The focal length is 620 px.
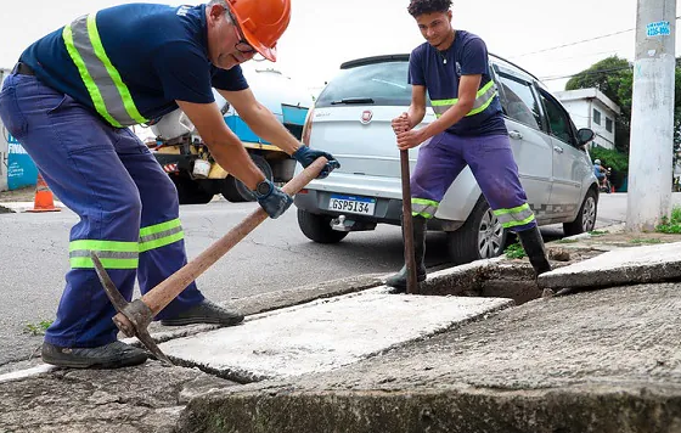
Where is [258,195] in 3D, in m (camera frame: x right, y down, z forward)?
(-0.34, -0.09, 2.63)

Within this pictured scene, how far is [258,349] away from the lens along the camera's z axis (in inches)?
92.5

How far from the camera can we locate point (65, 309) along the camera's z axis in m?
2.25

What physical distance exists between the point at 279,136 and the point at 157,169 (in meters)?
0.62

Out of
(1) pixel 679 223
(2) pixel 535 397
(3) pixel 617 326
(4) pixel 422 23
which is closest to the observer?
(2) pixel 535 397

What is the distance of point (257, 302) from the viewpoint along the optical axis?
134 inches

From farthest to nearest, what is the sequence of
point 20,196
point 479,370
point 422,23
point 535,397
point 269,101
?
point 20,196, point 269,101, point 422,23, point 479,370, point 535,397

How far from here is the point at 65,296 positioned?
225 centimetres

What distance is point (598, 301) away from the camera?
2390 millimetres

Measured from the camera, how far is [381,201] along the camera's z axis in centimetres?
501

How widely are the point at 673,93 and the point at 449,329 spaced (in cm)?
524

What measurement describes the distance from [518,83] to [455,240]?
1776 mm

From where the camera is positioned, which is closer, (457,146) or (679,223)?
(457,146)

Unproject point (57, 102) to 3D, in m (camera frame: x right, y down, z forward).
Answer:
(-1.06, -0.43, 2.36)

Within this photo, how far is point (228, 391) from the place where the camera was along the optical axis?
169cm

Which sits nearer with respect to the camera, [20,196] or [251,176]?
[251,176]

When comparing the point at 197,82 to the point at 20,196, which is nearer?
the point at 197,82

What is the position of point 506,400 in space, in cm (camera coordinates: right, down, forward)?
(30, 34, 114)

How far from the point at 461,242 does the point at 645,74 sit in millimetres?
3002

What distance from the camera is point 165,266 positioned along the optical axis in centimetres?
279

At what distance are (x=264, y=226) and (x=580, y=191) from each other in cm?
370

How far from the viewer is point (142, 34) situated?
2300 mm

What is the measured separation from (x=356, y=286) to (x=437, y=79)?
4.49 ft
